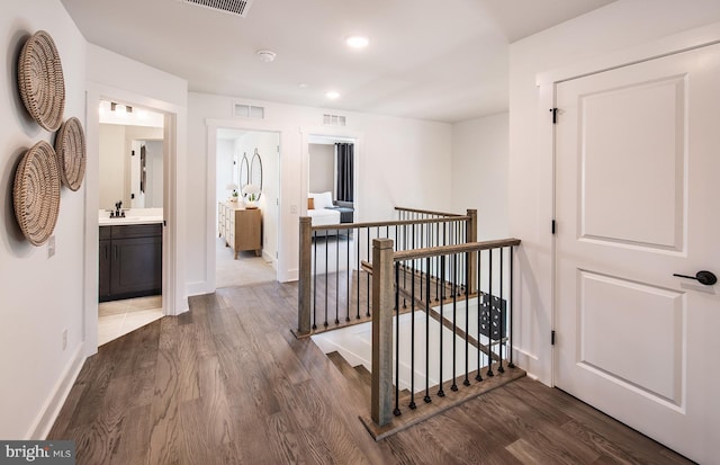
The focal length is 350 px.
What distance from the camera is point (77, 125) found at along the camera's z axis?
2346 mm

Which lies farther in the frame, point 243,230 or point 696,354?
point 243,230

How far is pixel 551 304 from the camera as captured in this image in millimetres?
2346

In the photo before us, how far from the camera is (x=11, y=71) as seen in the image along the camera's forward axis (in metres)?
1.50

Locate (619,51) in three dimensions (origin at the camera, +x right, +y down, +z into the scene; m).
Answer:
(1.47, -1.02, 1.95)

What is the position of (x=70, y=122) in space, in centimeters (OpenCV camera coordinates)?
(-184, -70, 220)

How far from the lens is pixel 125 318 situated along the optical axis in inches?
137

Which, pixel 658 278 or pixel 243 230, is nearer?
pixel 658 278

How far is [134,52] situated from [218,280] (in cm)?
295

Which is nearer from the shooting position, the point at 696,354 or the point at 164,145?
the point at 696,354

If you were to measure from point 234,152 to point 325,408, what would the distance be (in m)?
8.46

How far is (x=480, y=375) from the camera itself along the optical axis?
8.00 feet

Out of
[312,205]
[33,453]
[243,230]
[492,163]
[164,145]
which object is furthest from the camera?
[312,205]

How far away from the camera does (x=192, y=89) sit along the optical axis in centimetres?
396

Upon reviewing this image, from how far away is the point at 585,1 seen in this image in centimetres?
202

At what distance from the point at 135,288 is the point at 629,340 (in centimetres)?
464

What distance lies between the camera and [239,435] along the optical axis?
6.01ft

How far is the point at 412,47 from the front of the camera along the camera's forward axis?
9.17ft

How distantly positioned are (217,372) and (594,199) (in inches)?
108

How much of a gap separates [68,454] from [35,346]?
0.56 metres

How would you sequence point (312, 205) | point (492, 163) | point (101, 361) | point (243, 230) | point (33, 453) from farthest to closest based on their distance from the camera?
point (312, 205)
point (243, 230)
point (492, 163)
point (101, 361)
point (33, 453)

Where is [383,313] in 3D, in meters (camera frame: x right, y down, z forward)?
(0.13, 0.45, 1.90)

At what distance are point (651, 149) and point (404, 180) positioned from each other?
3838 millimetres
